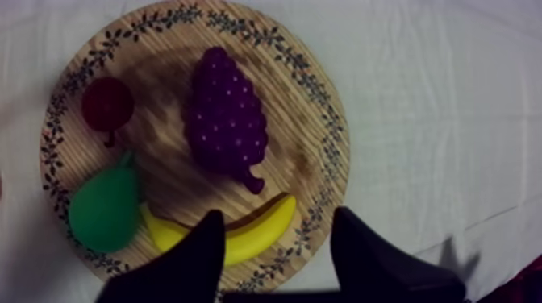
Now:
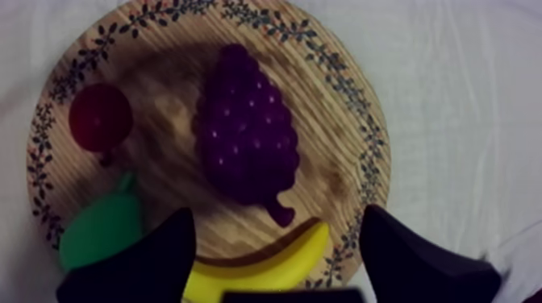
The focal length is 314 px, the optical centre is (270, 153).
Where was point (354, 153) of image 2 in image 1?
[317, 137]
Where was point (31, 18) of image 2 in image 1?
[47, 23]
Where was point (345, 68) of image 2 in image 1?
[308, 66]
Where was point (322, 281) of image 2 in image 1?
[292, 250]
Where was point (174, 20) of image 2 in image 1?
[168, 27]
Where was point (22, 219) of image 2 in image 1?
[32, 194]
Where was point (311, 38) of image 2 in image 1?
[279, 42]
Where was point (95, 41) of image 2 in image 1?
[103, 43]
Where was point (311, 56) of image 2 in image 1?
[279, 56]
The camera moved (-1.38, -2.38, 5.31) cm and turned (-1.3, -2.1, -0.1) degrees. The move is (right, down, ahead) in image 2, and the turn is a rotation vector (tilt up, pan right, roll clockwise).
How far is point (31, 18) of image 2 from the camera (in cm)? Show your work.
Match in image 1: (47, 23)
Lens distortion: too large to triangulate
Estimated depth ≈ 20.2 cm
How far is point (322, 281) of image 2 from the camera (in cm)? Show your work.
Match in image 1: (292, 250)
Lens distortion: too large to triangulate
Estimated depth ≈ 27.7 cm
